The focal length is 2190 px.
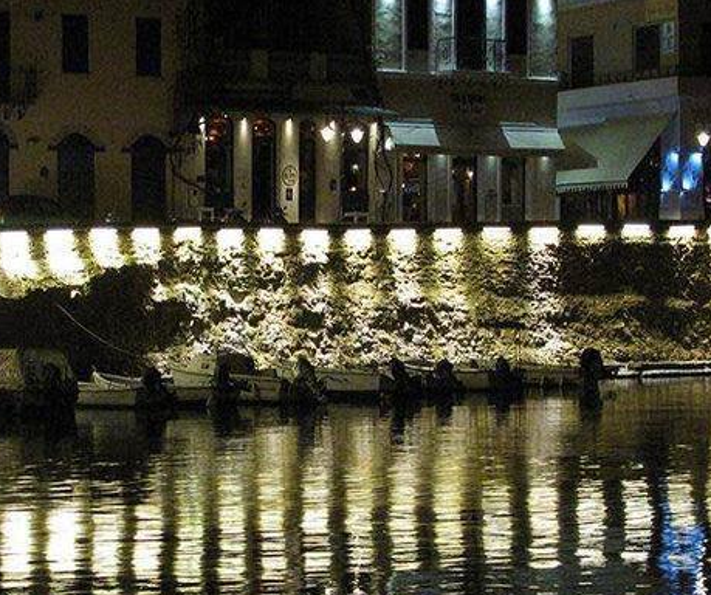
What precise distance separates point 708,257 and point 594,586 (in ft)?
148

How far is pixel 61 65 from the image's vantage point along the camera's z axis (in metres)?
68.7

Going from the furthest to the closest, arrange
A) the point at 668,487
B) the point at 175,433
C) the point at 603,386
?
the point at 603,386
the point at 175,433
the point at 668,487

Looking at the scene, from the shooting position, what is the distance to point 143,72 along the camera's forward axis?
70126 millimetres

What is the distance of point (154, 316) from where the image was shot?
65.5 m

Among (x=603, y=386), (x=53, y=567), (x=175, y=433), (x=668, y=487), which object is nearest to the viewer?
(x=53, y=567)

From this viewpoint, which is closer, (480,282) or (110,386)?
(110,386)

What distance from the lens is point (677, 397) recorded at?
6525cm

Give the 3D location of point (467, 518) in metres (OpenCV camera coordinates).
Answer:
(1.93, 3.82, 38.06)

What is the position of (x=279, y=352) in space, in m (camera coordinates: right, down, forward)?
(-2.35, 1.71, 68.08)

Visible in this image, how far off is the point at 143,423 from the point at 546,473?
15.1m

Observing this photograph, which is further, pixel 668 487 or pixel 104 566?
pixel 668 487

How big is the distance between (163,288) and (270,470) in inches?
809

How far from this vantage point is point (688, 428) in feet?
181

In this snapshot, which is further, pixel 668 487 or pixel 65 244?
pixel 65 244

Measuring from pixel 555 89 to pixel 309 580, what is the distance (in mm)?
49710

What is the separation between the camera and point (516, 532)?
36123mm

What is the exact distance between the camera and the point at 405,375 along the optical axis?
65.3 m

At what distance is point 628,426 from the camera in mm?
56291

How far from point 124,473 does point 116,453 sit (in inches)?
168

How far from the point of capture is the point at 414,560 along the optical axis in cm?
3290

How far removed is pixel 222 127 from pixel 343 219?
16.6 feet

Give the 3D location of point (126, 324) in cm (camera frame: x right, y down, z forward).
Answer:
(-682, 81, 6510)
